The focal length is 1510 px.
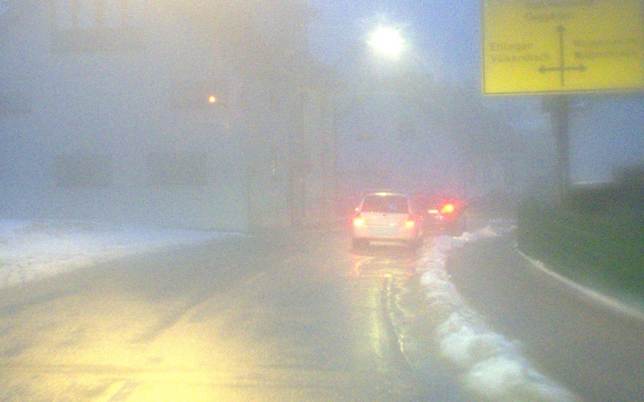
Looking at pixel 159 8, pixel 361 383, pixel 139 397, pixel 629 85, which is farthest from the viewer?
pixel 159 8

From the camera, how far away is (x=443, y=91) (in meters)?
25.5

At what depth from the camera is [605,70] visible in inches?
983

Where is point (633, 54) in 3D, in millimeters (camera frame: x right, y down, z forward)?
(5118, -2387, 24849)

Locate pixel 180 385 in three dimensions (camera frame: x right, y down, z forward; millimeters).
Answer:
(-1041, 1353, 11094)

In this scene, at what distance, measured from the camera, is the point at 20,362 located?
12.2 m

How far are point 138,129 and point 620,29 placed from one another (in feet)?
94.4

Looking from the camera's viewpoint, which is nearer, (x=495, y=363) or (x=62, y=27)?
(x=495, y=363)

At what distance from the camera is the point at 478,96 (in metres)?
25.4

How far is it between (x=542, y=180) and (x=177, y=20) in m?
27.7

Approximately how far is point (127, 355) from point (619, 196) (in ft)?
47.4

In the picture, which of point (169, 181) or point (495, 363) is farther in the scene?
point (169, 181)

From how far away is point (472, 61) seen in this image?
83.4ft

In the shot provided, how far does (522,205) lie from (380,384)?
14.2 m

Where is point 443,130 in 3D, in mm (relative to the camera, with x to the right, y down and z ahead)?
(2051, -1184, 25495)

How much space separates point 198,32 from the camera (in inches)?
2005

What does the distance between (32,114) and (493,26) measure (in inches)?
1176

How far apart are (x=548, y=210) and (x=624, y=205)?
49.2 inches

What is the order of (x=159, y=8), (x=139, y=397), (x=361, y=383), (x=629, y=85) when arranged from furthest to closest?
(x=159, y=8), (x=629, y=85), (x=361, y=383), (x=139, y=397)

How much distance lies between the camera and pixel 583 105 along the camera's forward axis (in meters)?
25.1

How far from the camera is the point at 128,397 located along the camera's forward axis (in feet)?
34.1

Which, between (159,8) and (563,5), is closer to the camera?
(563,5)

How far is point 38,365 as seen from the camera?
468 inches
